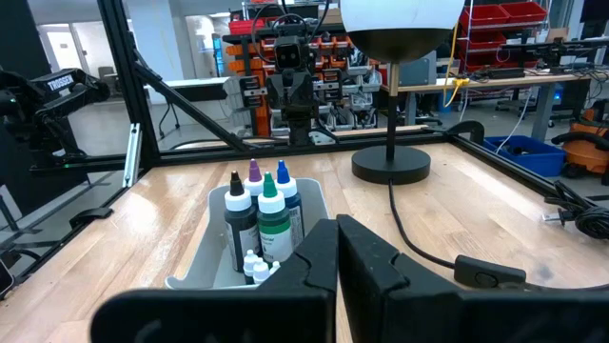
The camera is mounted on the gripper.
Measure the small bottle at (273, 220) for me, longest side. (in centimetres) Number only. 9.5
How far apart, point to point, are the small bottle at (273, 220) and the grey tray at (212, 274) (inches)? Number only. 3.8
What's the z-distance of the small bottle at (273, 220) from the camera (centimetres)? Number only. 32.0
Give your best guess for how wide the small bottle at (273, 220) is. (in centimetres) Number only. 3.2
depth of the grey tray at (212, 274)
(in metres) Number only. 0.342
